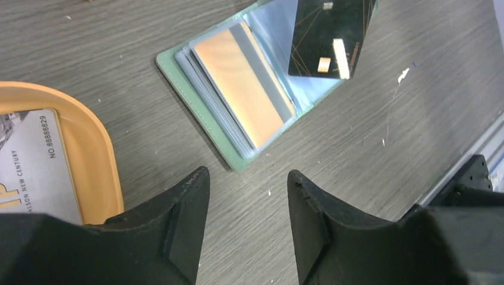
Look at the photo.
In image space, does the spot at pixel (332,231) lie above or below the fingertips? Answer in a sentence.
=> In the camera image, the spot at pixel (332,231) is below the fingertips.
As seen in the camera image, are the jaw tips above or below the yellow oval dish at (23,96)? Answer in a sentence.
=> In the camera image, the jaw tips are below the yellow oval dish at (23,96).
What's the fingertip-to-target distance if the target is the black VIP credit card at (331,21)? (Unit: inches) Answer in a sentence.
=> It's 5.1 in.
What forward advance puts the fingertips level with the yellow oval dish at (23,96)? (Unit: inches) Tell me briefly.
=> Something like 0.7 in.
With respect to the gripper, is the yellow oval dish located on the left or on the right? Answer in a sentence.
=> Pretty sure it's left.
